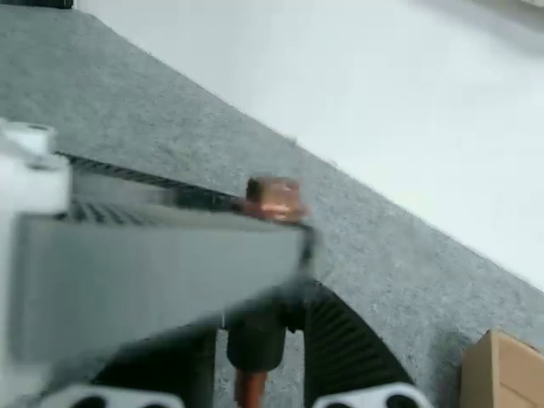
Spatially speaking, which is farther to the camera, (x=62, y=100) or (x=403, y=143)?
(x=403, y=143)

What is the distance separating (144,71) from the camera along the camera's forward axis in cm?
53.8

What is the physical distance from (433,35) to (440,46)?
14 mm

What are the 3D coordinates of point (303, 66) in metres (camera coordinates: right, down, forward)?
(0.027, -0.172, 0.480)

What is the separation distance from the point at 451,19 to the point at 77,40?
1.609 ft

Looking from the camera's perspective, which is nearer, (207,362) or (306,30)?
(207,362)

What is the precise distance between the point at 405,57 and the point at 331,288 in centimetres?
27.0

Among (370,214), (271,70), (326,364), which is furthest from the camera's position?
(271,70)

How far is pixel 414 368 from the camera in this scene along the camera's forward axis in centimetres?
27.0

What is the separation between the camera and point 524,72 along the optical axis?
1.218ft

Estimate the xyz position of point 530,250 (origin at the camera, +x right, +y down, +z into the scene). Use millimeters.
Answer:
(270, 50, 417)

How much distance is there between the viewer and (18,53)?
0.455 m

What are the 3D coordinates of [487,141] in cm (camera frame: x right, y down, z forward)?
(21.6, -6.6, 40.5)

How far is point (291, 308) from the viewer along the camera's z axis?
0.119m

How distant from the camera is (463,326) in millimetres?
327

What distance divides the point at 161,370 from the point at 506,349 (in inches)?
10.79

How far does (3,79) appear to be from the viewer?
0.395m

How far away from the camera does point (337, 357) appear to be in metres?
0.089

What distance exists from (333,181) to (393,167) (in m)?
0.074

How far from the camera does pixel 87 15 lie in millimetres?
647

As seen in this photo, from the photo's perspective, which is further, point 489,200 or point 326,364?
point 489,200

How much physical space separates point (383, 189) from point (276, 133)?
16.1 centimetres

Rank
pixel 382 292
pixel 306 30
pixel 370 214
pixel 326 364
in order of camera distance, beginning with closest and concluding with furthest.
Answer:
pixel 326 364
pixel 382 292
pixel 370 214
pixel 306 30
